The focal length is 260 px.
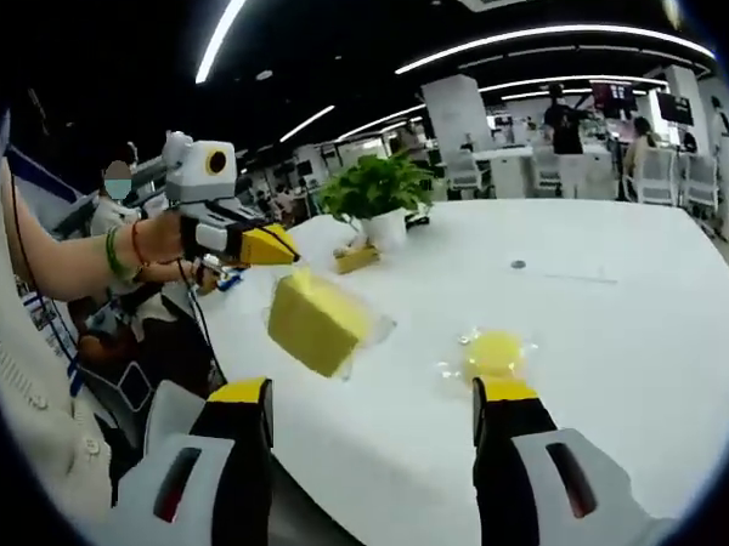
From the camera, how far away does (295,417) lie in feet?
1.162

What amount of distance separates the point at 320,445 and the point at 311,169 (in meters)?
6.056

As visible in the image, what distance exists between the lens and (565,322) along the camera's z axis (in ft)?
1.077

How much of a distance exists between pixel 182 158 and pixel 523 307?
1.816 ft

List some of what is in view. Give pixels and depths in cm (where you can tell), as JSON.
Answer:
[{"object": "rectangular yellow block", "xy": [315, 322], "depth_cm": 21.2}, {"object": "table", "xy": [615, 345]}, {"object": "potted plant", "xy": [371, 188], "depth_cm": 72.8}]

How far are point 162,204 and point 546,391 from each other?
103.16 inches

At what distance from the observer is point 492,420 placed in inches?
2.68

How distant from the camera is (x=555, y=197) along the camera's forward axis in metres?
2.311

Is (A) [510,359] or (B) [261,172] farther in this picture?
(B) [261,172]

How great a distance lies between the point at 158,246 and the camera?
0.759 feet

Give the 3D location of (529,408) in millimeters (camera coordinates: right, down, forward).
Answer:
(58, 49, 68)

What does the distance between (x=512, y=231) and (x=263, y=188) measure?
233.20 inches

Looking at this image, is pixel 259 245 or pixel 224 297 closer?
pixel 259 245

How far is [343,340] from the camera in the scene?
0.205 meters

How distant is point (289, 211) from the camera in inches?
215.15

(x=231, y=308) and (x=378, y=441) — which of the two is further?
(x=231, y=308)

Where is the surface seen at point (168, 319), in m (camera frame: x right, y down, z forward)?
(-0.874, 0.211, 0.883)

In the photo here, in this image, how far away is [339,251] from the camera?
79.7 cm
